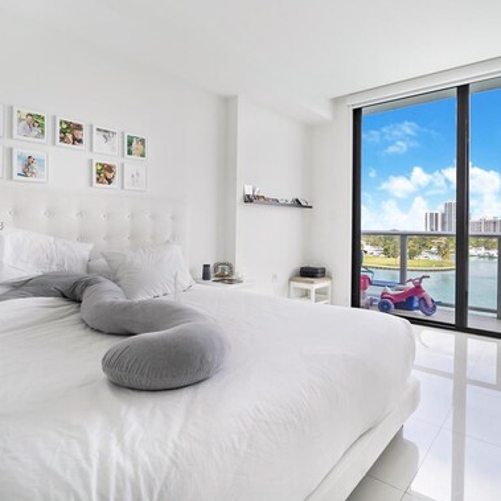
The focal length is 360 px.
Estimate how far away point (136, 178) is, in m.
2.969
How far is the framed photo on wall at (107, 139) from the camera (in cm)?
277.1
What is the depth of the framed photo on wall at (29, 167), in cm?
235.6
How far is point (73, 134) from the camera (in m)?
2.561
